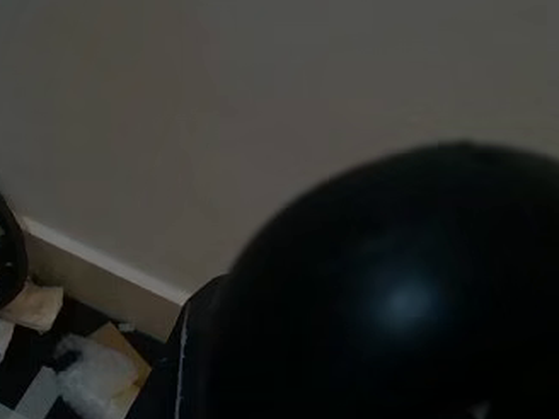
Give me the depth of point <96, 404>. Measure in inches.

Roughly 24 in.

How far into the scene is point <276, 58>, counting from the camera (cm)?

Depth: 45 cm.

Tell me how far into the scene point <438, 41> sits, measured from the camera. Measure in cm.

41 cm, roughly.

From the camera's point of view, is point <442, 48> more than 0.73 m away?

No

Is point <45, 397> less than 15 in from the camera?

No

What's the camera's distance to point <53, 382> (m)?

Maybe 0.66 m.

